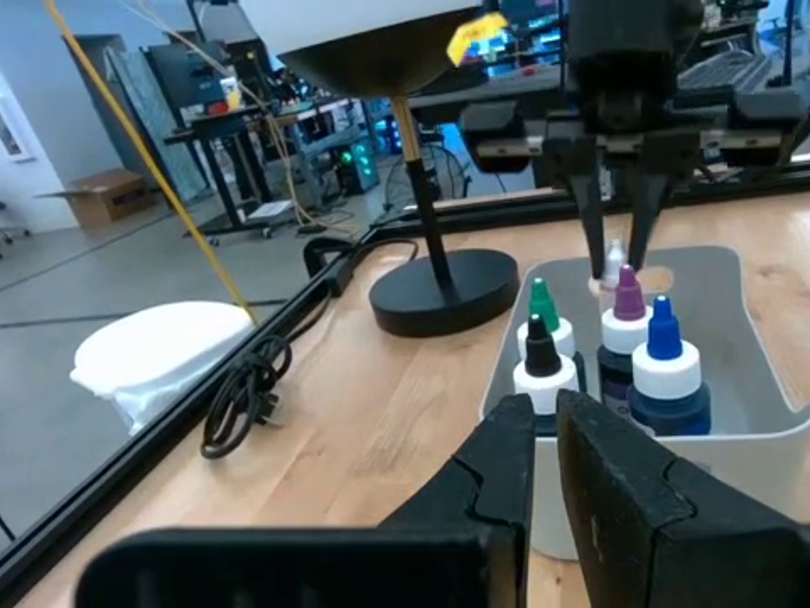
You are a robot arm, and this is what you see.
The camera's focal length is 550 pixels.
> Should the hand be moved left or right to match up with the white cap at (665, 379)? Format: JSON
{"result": "right"}
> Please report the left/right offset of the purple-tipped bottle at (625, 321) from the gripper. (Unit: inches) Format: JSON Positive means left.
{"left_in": -2}
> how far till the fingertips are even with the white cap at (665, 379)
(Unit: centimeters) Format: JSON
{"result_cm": 10}
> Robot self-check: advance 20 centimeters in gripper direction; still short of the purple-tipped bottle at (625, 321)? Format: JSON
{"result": false}
